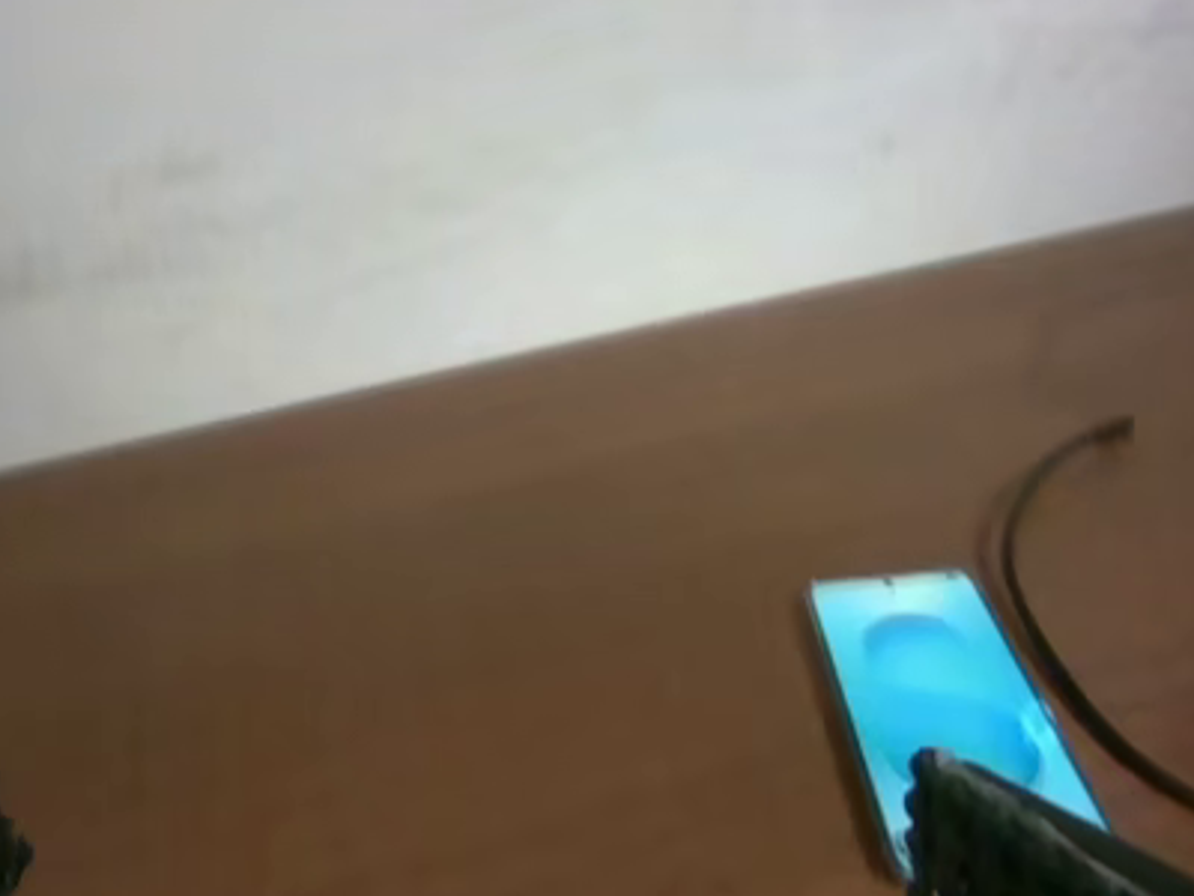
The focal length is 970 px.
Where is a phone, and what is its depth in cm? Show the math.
Location: (926, 670)
Edge pixels: (856, 738), (1030, 684)
Span in pixels = sqrt((1030 - 856)^2 + (738 - 684)^2) = 182 px
True span ≈ 7.1 cm
Depth = focal length * true span / span in pixels = 970 * 7.1 / 182 = 37.8 cm
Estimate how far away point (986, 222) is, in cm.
69.3
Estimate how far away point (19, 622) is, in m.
0.495
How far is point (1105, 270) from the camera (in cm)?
65.3
